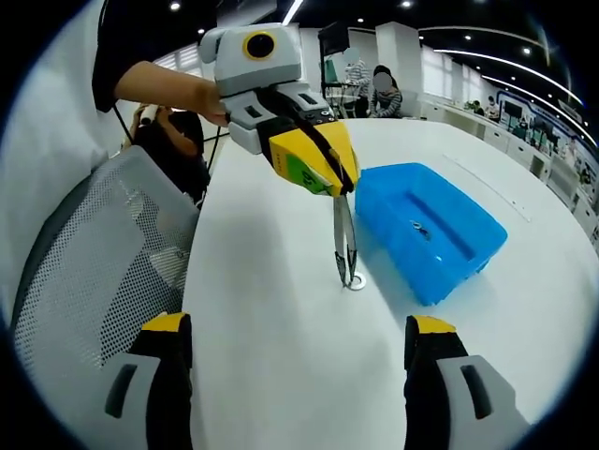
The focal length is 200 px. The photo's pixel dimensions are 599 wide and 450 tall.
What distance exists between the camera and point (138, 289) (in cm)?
15.9

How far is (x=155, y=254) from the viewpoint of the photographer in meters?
0.203

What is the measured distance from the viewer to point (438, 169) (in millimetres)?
334

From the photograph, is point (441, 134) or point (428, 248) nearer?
point (428, 248)

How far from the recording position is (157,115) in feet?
2.140

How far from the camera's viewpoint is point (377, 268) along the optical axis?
179 mm

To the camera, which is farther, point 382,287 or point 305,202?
point 305,202

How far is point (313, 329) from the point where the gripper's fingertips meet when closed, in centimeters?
2.4

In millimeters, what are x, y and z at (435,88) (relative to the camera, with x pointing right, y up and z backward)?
(3377, 3506, -3123)

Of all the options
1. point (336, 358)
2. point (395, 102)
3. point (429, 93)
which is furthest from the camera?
point (429, 93)

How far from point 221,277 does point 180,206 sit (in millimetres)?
151

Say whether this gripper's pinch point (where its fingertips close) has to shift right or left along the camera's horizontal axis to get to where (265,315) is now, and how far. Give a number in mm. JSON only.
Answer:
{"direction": "left", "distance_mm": 34}

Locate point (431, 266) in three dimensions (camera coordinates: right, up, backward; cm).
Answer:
(9.8, -2.9, -12.3)

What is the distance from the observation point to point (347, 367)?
0.114 m

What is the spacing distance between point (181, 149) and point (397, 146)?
0.908 meters

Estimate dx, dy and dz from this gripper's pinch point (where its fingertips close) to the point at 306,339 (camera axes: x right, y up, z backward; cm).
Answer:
(0.0, -2.4, -1.0)

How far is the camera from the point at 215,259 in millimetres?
206

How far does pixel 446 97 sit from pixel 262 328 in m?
6.041

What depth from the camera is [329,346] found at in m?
0.129

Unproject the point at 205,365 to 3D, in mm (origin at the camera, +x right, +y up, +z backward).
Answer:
(-77, -110, -118)

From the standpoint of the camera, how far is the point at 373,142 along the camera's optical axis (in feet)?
1.499

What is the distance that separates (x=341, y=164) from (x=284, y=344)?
132mm

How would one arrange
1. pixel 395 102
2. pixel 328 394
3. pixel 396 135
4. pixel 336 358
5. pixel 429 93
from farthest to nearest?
1. pixel 429 93
2. pixel 395 102
3. pixel 396 135
4. pixel 336 358
5. pixel 328 394

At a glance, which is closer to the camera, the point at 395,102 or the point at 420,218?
the point at 420,218

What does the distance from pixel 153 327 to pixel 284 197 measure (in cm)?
24.2

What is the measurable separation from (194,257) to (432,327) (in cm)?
23.8

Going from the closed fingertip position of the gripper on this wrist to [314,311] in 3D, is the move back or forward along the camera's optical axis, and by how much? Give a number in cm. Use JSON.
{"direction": "forward", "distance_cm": 2.8}
